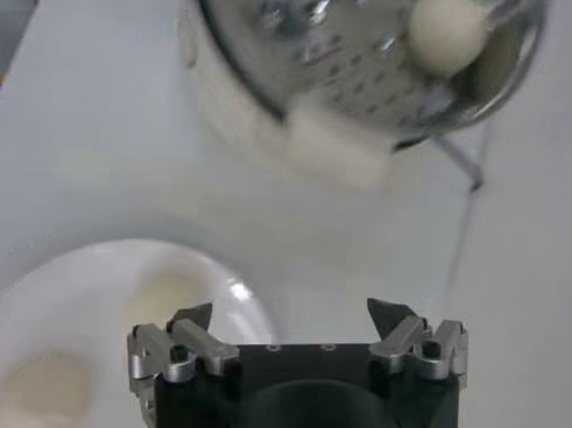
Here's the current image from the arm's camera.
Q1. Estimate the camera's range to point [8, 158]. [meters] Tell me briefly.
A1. 0.362 metres from the camera.

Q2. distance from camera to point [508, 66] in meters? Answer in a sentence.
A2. The camera is 0.331 metres from point [508, 66].

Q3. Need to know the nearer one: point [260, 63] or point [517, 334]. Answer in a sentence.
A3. It looks like point [260, 63] is nearer.

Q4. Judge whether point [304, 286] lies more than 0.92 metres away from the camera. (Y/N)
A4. N

